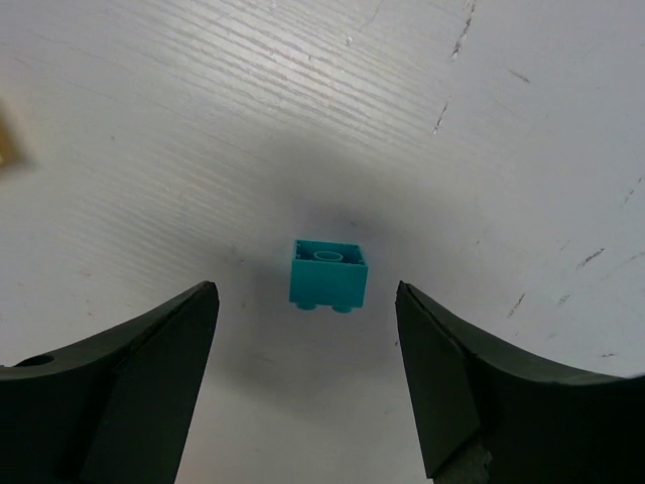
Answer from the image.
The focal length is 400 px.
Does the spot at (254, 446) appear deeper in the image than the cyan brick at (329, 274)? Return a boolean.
true
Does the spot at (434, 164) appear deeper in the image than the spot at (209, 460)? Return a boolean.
false
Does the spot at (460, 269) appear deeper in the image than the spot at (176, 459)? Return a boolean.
true
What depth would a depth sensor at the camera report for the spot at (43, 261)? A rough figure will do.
19 cm
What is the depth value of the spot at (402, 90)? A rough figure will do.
17 cm
